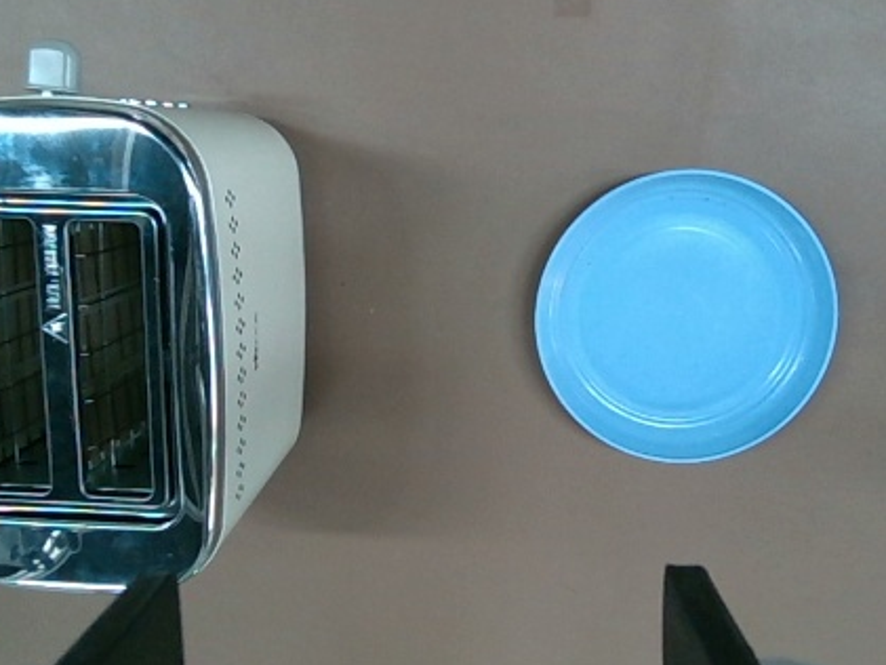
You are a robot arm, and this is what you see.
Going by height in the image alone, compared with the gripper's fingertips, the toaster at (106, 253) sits higher.
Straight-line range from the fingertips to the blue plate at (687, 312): 41.9 cm.
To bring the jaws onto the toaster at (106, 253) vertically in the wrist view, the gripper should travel 5.3 cm up.
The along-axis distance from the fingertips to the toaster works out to 24.5 cm.
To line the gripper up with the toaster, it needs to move 17.6 cm left.
